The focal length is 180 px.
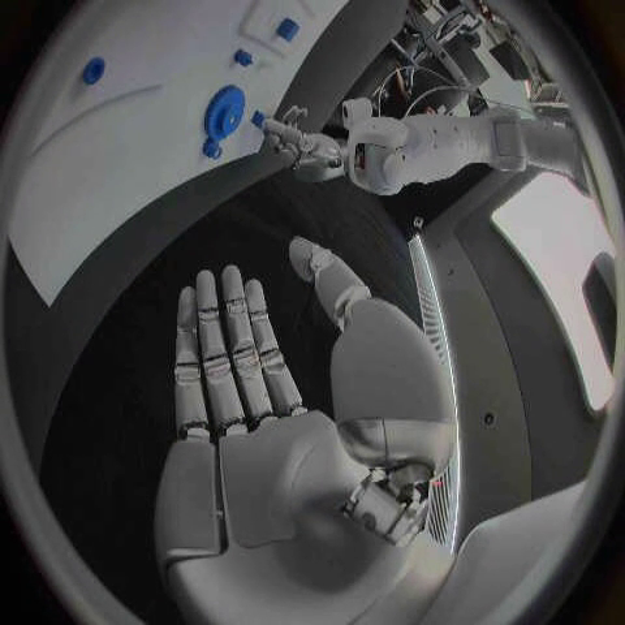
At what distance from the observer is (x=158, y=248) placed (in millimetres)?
210

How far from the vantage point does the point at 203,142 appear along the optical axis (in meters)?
0.161

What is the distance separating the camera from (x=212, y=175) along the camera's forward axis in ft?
0.777

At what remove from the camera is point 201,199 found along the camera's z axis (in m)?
0.252

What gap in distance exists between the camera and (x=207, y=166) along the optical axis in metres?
0.199

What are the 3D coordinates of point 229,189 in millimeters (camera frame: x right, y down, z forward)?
(-165, -209, 319)

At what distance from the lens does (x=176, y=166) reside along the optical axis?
0.478 ft

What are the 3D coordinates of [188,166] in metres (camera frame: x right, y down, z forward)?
(-0.152, -0.149, 0.164)

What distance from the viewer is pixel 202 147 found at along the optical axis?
165 millimetres

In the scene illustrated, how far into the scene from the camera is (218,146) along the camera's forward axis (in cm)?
17.2

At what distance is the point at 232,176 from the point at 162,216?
16.6 cm

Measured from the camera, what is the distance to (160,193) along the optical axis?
0.148 meters

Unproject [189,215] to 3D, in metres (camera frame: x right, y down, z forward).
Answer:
(-0.203, -0.133, 0.246)
